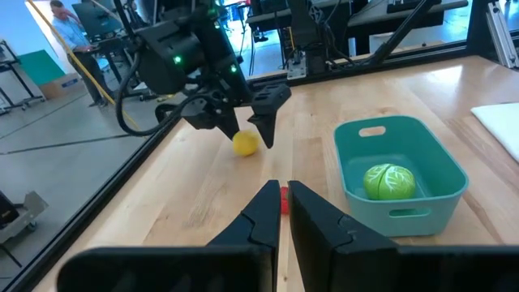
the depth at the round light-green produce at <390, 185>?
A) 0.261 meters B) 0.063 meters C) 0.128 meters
A
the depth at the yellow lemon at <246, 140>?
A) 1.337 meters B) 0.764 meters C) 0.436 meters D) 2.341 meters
C
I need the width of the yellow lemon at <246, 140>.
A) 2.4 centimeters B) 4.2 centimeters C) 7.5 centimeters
B
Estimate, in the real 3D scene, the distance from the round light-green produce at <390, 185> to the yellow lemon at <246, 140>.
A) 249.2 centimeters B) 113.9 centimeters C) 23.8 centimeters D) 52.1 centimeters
C
